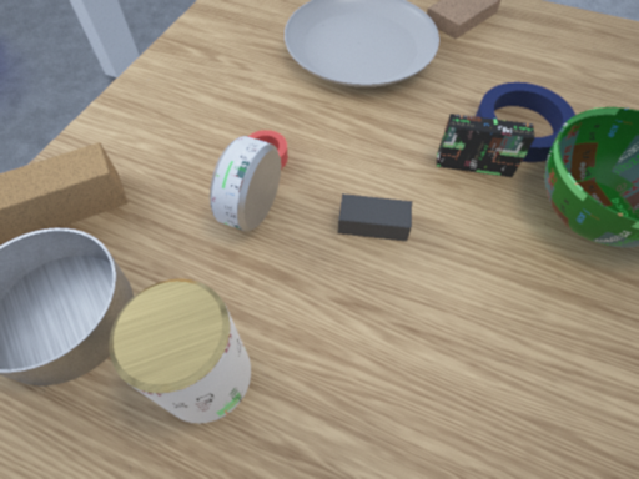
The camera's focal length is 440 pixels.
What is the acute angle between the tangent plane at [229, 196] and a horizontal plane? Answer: Approx. 55°.
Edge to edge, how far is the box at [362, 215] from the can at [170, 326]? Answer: Approx. 14.2 cm.
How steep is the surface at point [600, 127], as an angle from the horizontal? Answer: Approx. 81°.
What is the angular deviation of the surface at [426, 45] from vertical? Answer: Approx. 60°.
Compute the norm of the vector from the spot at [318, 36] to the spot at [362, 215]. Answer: Approx. 31.6 cm.
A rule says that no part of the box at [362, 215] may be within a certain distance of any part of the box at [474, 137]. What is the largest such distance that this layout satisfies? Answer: Approx. 7.5 cm.
